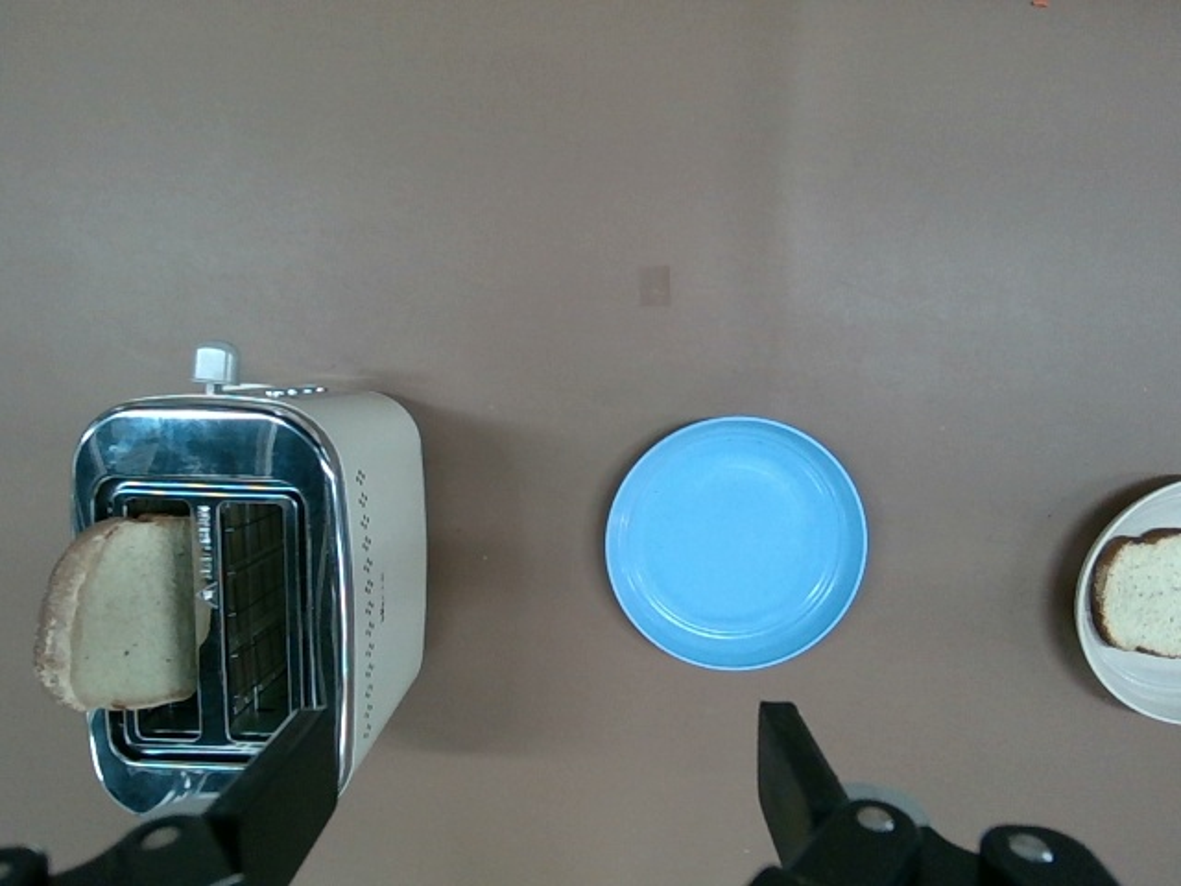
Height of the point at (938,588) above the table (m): 0.000
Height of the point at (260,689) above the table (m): 0.153
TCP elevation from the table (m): 0.401
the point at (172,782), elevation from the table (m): 0.181
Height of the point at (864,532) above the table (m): 0.021
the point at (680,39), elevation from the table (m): 0.000
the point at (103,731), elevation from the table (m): 0.180
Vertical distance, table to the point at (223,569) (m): 0.180
